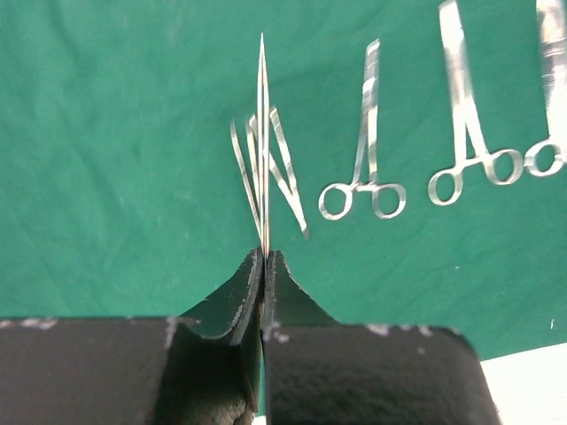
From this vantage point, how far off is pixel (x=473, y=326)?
12.4 inches
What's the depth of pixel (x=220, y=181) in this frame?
10.3 inches
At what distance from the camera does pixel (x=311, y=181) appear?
10.4 inches
